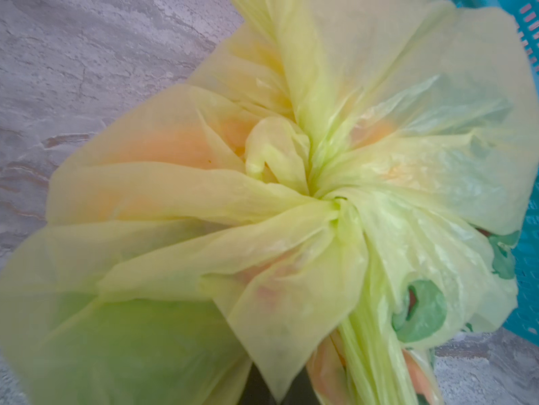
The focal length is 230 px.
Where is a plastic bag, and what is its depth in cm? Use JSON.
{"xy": [354, 106], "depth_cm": 8.2}
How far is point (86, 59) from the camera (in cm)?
15.3
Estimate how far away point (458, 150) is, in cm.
8.0
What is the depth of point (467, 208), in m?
0.085
